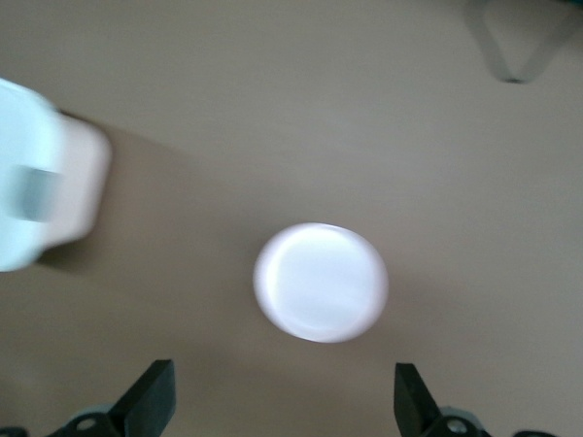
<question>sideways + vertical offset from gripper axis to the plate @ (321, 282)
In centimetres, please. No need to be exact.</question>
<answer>Right 3 cm, down 6 cm</answer>
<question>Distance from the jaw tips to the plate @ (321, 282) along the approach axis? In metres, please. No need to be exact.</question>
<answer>Approx. 0.43 m</answer>
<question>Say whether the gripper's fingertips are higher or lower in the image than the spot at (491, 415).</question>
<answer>Higher</answer>
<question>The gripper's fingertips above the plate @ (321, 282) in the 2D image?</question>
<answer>No</answer>
